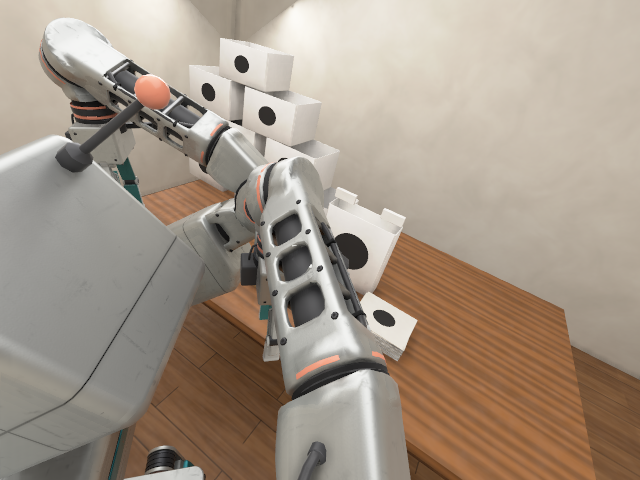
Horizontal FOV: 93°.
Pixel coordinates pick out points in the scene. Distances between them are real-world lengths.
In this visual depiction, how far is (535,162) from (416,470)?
6.819 ft

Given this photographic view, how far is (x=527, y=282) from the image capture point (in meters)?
2.479

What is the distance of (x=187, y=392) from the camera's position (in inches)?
61.28

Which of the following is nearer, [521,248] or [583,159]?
[583,159]

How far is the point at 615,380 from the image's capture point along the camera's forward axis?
7.489 feet

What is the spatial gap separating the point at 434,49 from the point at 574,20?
783 mm

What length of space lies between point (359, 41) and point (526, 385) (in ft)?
8.243

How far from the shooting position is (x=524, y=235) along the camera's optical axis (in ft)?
7.724

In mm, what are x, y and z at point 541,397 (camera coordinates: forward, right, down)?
(1102, 804, 571)

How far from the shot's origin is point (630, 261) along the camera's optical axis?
2085 mm

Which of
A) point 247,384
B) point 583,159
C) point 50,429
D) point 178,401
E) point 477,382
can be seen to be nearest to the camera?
point 50,429

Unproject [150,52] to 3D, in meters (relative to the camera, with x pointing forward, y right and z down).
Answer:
(2.383, -1.330, -1.471)

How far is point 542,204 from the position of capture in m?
2.215

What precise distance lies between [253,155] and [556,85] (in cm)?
232.7

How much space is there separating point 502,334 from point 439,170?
152.6 centimetres

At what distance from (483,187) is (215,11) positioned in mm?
2740

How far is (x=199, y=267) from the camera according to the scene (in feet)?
1.020

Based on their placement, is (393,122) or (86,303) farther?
(393,122)

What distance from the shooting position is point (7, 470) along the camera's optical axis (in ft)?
0.734

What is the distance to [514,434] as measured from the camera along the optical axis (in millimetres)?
964

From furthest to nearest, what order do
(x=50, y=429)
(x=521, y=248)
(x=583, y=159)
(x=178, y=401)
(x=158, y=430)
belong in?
(x=521, y=248) > (x=583, y=159) > (x=178, y=401) > (x=158, y=430) > (x=50, y=429)

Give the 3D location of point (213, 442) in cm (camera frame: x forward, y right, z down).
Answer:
(140.5, -49.2, 93.6)

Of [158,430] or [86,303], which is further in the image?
[158,430]
